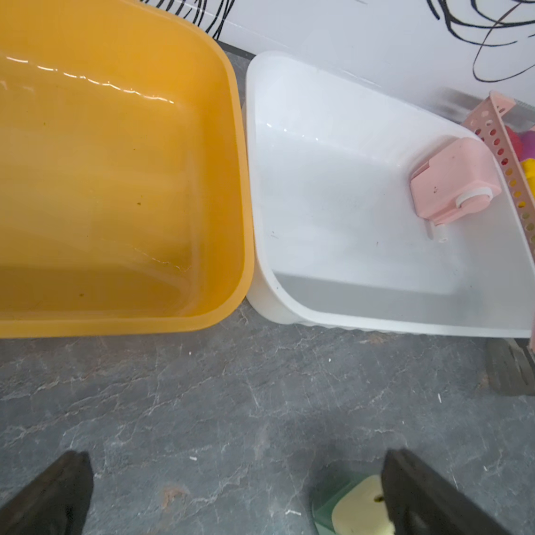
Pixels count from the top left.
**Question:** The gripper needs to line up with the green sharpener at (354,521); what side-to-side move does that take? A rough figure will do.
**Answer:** 8 centimeters right, roughly.

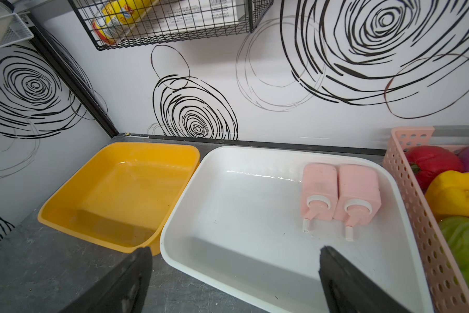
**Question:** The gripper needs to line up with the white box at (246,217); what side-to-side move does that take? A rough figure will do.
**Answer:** 2 centimeters right, roughly.

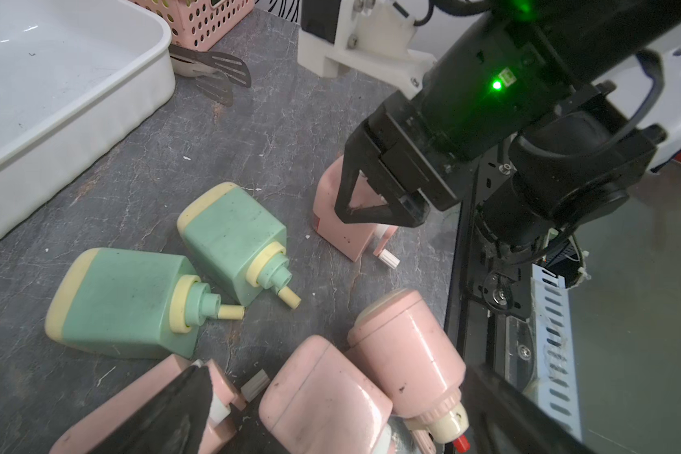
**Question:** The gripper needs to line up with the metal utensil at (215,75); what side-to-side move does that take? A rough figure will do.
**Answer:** 15 centimeters left, roughly.

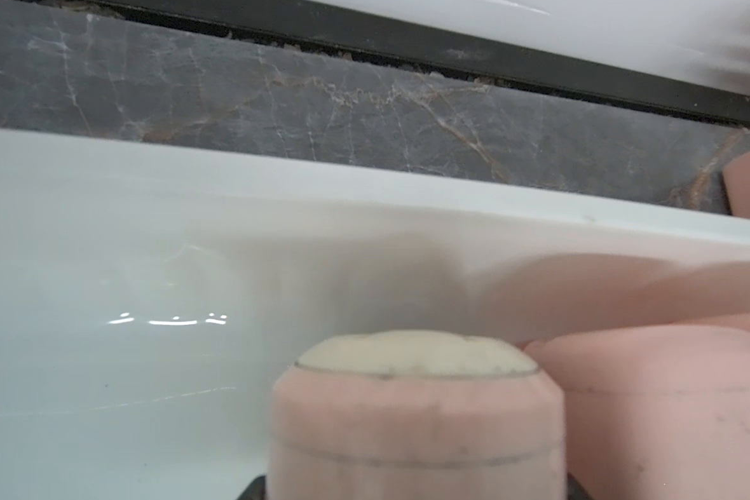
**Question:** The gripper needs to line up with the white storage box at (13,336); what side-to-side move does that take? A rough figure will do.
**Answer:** 11 centimeters left, roughly.

